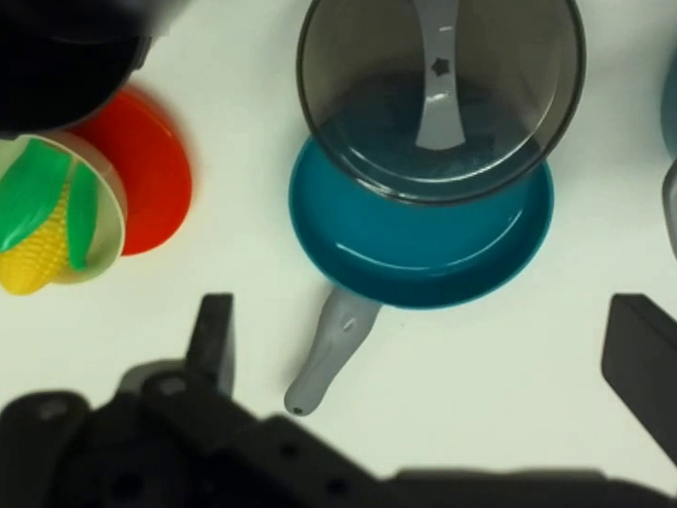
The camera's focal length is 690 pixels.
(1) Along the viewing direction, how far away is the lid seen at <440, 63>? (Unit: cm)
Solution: Approximately 26.6 cm.
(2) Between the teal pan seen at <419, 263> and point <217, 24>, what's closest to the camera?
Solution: It looks like point <217, 24> is nearer.
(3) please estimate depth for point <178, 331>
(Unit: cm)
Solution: Maybe 39.5 cm.
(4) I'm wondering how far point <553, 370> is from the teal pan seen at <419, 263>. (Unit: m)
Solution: They're about 0.103 m apart.
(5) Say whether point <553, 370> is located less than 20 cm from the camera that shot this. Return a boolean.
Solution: False
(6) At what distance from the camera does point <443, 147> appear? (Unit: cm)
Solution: Looks like 28.0 cm.
